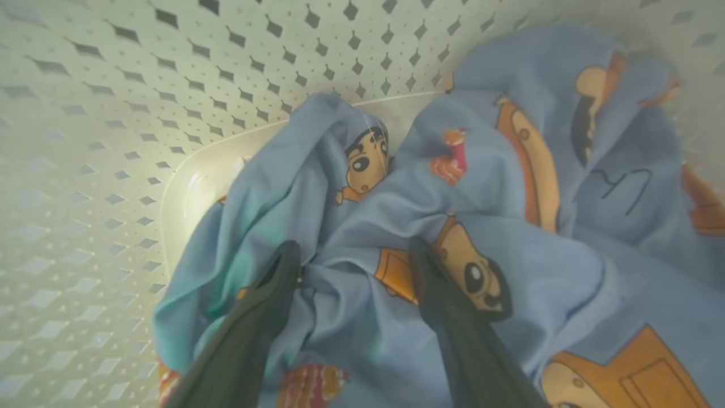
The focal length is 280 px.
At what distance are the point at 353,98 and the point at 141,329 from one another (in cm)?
15.8

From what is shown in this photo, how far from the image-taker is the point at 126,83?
0.085 metres

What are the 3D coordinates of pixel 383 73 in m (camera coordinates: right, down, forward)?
(0.009, -0.049, 0.109)

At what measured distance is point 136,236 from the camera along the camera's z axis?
0.466 ft

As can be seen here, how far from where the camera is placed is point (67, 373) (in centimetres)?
10.5

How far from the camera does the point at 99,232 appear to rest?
0.407 feet

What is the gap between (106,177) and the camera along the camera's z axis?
11.8cm

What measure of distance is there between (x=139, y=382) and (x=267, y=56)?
16.5 centimetres

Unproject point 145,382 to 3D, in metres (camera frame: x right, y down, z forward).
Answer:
(-0.109, 0.094, 0.136)

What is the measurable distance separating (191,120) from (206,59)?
0.040 metres

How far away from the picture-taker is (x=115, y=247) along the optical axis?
0.433ft

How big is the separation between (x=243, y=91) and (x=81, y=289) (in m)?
0.113

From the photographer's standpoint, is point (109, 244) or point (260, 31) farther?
point (109, 244)

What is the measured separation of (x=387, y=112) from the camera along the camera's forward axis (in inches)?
5.27

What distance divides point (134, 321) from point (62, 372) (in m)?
0.035

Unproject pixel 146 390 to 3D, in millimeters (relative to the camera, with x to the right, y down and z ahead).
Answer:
(-109, 97, 135)

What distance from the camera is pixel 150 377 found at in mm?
139

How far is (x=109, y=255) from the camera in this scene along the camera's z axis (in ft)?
0.423

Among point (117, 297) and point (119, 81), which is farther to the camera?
point (117, 297)

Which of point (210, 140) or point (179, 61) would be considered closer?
point (179, 61)

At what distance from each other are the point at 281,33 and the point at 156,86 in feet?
0.155
